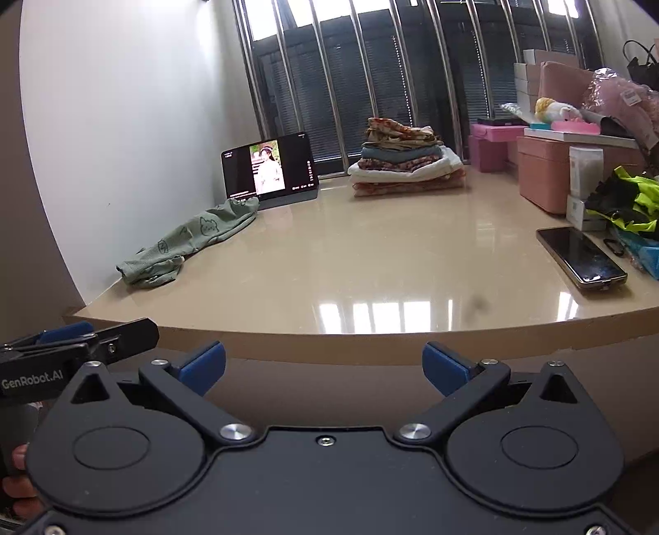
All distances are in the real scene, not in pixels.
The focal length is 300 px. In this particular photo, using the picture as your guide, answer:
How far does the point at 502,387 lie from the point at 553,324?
225 mm

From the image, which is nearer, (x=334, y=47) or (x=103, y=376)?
(x=103, y=376)

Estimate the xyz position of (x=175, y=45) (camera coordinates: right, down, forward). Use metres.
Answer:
(-0.469, -0.697, 0.682)

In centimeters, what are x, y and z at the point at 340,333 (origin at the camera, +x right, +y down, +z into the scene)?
(1.4, 6.3, 29.2)

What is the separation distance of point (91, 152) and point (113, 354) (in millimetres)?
613

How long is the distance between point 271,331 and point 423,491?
0.939ft

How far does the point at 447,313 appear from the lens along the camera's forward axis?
0.928 ft

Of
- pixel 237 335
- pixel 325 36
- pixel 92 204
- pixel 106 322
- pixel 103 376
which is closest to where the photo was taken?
pixel 103 376

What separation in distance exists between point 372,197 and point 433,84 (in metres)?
0.54

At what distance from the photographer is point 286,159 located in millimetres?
900

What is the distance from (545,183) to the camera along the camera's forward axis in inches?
16.53

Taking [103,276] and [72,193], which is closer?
[72,193]

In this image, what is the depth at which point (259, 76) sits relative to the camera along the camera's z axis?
0.98 m

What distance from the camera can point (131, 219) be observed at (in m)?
0.62

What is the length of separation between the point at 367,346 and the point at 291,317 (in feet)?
0.30

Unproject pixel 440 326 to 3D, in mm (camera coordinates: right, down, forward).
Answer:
(107, 54, 268)

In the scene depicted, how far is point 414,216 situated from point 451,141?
1.837 ft

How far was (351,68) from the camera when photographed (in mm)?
881

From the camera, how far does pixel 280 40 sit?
0.83 m

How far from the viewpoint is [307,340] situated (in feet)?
0.99

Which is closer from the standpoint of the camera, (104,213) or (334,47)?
(104,213)

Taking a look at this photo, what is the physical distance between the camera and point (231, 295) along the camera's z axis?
1.336ft

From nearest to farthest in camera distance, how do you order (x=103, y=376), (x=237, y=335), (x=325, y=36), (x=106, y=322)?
(x=103, y=376)
(x=237, y=335)
(x=106, y=322)
(x=325, y=36)
